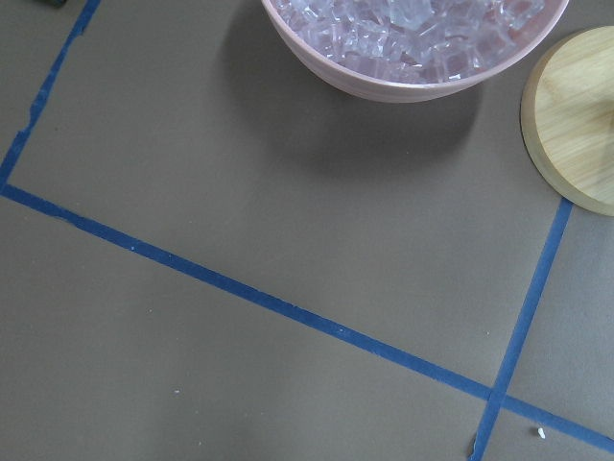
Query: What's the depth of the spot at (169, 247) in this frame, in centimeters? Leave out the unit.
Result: 32.7
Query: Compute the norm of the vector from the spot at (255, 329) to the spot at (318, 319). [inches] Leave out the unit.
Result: 1.8
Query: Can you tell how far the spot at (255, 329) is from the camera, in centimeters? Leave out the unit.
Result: 32.2
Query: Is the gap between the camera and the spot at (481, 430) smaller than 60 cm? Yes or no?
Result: yes
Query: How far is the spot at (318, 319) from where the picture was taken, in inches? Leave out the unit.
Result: 12.7
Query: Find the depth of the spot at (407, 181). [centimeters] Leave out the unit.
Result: 33.7
